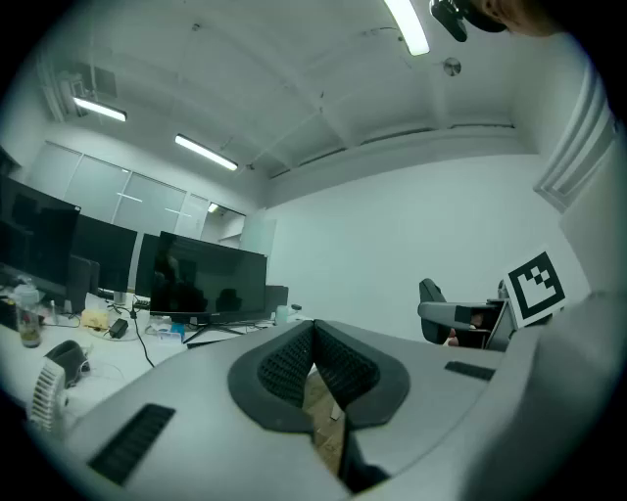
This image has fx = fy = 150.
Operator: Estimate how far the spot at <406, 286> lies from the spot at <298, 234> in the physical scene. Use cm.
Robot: 198.4 centimeters
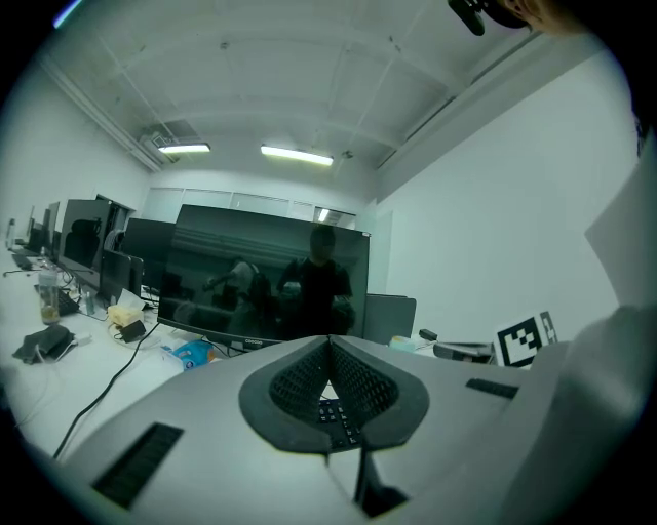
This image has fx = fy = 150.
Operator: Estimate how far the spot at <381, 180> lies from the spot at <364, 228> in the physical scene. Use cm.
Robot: 138.2 centimeters
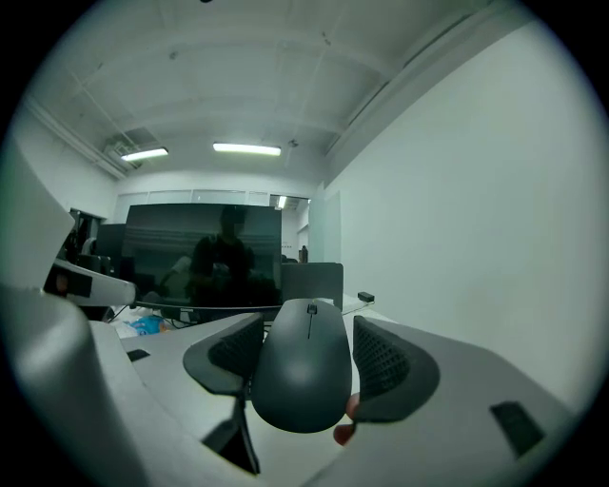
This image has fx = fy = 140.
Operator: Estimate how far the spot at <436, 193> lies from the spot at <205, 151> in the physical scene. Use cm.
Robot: 458.9 centimeters
